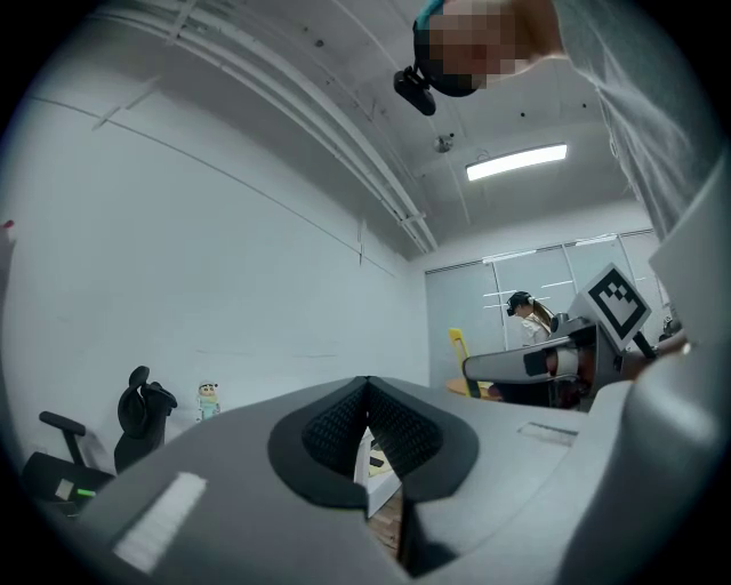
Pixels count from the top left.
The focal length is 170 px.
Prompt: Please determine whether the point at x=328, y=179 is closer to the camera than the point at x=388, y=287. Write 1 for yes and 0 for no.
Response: 1

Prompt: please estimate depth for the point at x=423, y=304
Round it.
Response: ~2.7 m.

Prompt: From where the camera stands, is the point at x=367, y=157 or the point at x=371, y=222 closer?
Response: The point at x=367, y=157.

